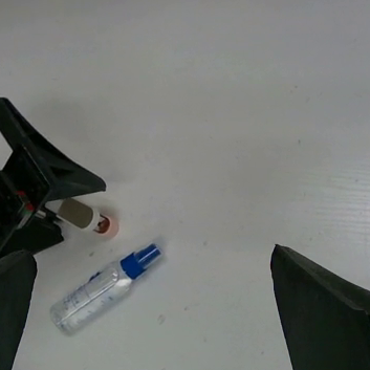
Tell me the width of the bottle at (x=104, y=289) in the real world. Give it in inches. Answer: 1.3 in
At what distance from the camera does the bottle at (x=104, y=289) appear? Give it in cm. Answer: 39.7 cm
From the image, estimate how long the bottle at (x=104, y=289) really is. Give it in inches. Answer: 5.1 in
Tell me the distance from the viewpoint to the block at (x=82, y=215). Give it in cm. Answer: 42.0 cm
